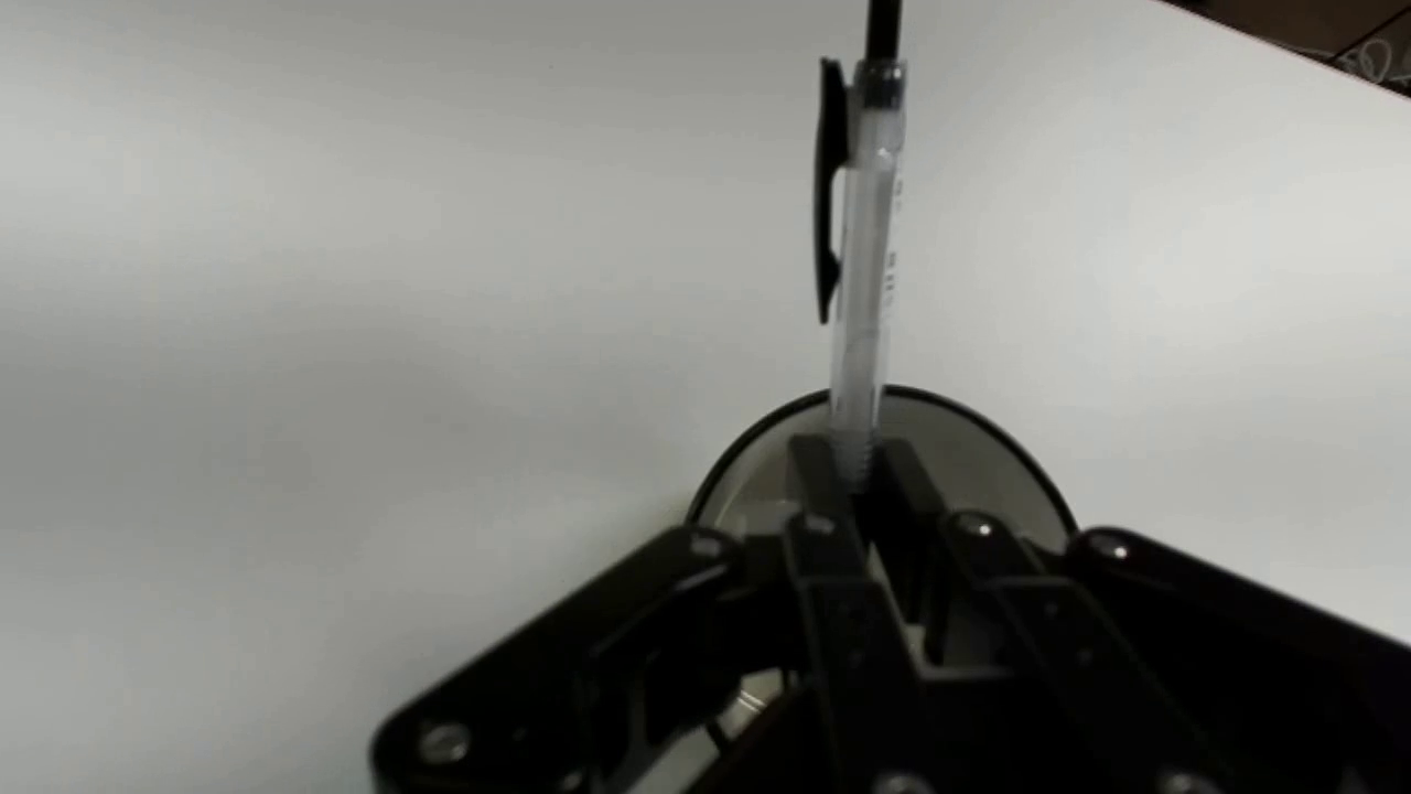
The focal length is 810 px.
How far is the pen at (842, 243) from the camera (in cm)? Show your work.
Real size ≈ 1.4 cm
Edge pixels: (814, 242), (892, 247)
Apparent size = √((892 − 814)² + (247 − 242)²) = 78 px
Depth = focal length × real size ÷ apparent size = 810 × 1.4 ÷ 78 = 14.5 cm
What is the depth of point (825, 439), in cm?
16.4
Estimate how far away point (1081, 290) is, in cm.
29.5
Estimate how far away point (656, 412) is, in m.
0.262
